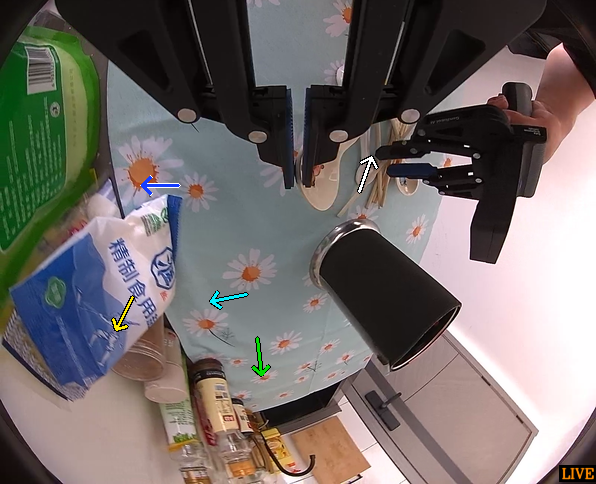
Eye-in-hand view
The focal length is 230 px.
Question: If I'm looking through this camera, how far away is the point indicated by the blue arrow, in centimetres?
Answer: 16.0

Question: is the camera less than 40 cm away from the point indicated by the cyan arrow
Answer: yes

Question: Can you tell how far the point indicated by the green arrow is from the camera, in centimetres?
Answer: 40.7

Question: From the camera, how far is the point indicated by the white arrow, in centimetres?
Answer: 25.0

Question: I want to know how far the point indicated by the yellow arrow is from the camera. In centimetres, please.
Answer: 11.7

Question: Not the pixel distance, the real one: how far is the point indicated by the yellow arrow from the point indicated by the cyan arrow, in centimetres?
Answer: 14.1

